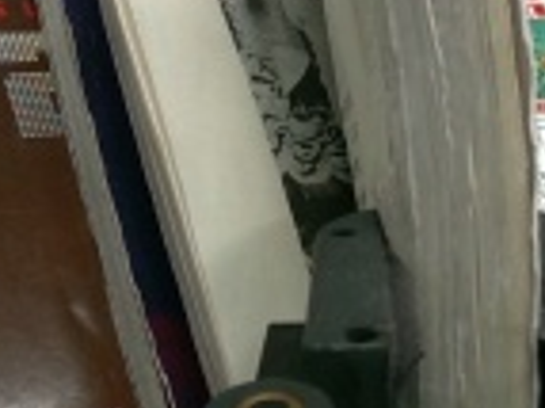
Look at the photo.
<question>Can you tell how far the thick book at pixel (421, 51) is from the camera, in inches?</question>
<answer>I'd estimate 3.4 inches.</answer>
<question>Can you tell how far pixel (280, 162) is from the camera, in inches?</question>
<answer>I'd estimate 5.0 inches.</answer>
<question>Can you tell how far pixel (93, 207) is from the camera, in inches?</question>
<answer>I'd estimate 5.4 inches.</answer>
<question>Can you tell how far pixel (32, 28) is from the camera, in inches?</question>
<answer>I'd estimate 6.1 inches.</answer>
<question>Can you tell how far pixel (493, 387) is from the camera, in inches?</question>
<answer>I'd estimate 3.1 inches.</answer>
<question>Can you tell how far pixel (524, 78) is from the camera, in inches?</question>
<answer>I'd estimate 3.1 inches.</answer>
